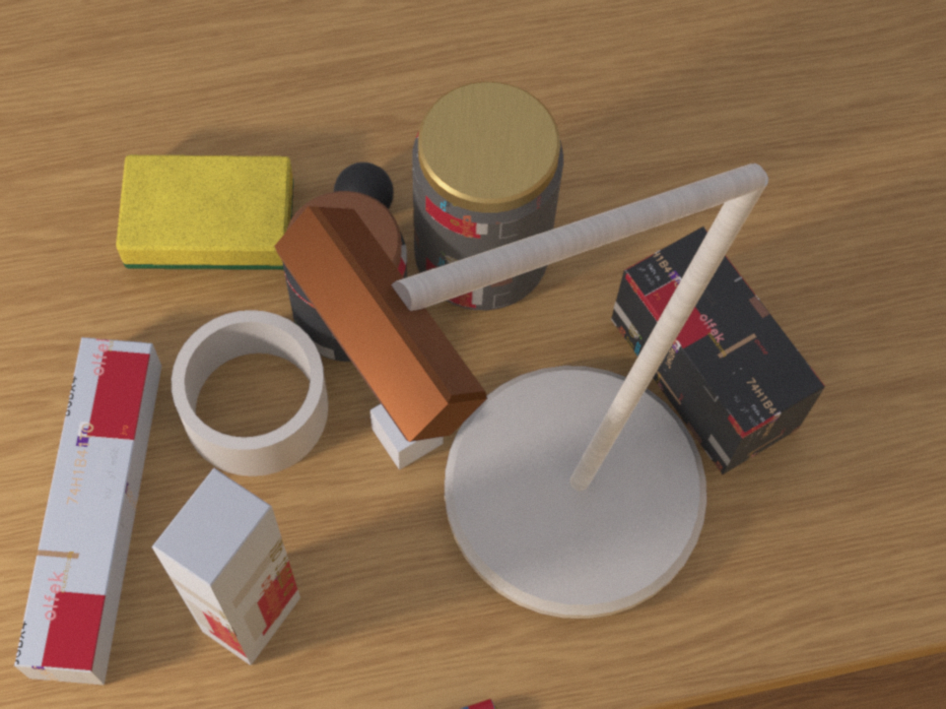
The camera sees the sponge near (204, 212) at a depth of 974mm.
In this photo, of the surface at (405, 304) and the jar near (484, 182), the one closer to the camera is the surface at (405, 304).
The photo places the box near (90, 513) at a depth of 883mm.
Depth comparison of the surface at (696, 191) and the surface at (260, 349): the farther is the surface at (260, 349).
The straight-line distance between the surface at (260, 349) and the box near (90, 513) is 153mm.
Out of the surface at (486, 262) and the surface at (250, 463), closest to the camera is the surface at (486, 262).
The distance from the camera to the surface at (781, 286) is 997mm.
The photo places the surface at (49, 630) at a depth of 855mm.
